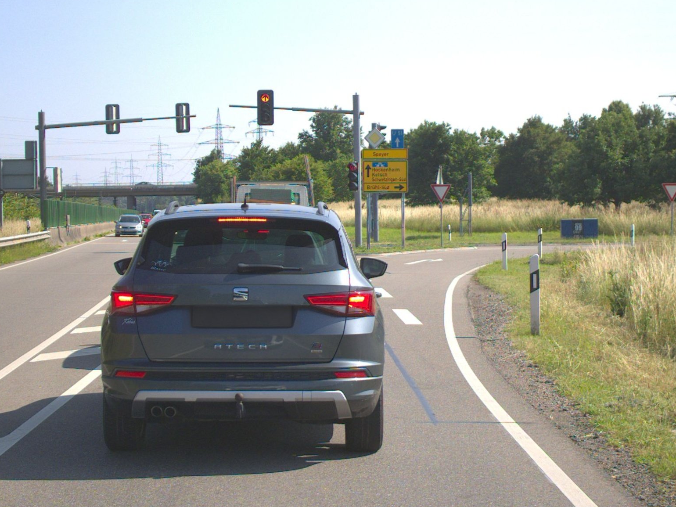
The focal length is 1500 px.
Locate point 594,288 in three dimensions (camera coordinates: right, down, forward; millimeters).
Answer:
(4918, 657, 28915)

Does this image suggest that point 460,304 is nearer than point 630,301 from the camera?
No

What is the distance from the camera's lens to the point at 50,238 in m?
58.4

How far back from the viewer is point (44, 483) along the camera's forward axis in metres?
8.65

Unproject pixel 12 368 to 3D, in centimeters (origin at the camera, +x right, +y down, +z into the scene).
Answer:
(-321, 113, 1481)

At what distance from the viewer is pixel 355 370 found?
8975 mm

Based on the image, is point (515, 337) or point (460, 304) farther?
point (460, 304)

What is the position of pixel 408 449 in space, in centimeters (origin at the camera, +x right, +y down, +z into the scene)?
(47, 130, 1004)

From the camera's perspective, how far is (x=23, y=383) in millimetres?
13545

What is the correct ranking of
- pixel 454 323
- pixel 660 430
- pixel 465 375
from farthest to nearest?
pixel 454 323
pixel 465 375
pixel 660 430

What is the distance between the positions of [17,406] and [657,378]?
20.8 ft

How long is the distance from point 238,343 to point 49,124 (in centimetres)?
6254

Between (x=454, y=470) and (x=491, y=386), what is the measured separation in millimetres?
4780

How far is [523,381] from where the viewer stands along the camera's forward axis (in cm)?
1475

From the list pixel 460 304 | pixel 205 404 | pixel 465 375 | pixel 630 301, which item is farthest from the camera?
pixel 460 304

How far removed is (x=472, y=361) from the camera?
16.2 metres

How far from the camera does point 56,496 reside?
826cm

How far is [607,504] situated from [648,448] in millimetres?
1921

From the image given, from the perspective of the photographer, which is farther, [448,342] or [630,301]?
[630,301]

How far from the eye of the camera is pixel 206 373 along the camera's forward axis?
900 cm

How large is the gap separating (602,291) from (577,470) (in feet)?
59.8

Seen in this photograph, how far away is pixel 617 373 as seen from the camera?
14.4 m

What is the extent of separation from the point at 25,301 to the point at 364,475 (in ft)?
59.5
